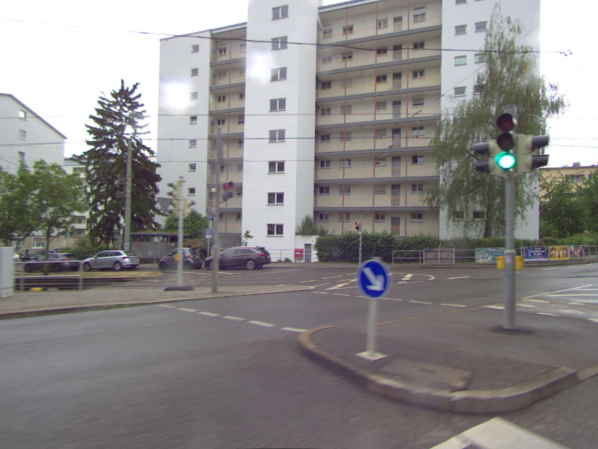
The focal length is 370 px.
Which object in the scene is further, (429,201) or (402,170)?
(402,170)

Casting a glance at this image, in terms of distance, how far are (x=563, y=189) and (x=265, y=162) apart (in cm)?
4575

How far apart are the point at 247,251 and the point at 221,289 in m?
14.5

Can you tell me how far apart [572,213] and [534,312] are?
57.5 m

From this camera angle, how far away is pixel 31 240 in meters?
49.4

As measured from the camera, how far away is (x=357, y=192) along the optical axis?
3882 centimetres

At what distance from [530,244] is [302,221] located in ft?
55.0

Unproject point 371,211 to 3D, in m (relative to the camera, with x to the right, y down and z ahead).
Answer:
(7.40, -1.24, 38.28)

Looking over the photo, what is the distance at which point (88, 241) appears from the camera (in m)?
36.5

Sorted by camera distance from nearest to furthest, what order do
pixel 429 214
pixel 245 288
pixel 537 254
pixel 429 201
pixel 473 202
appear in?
pixel 245 288
pixel 537 254
pixel 429 201
pixel 473 202
pixel 429 214

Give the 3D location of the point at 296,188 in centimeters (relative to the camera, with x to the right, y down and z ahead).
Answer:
(-21, -318, 3359)

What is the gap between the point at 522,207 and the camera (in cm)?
3276

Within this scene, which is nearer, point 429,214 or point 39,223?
point 39,223

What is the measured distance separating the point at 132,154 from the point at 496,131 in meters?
34.4

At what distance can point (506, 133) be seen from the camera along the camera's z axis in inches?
227

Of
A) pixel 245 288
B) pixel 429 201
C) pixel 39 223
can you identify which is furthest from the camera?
pixel 429 201

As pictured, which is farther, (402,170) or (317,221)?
(317,221)

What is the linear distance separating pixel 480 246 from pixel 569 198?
3866 cm

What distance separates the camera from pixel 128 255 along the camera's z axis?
2632cm

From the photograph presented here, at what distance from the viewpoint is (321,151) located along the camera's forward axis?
1520 inches

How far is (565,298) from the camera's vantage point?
844 cm

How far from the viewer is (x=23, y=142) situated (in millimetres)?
47977

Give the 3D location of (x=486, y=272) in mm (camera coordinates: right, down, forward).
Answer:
(7449, 1844, 14993)
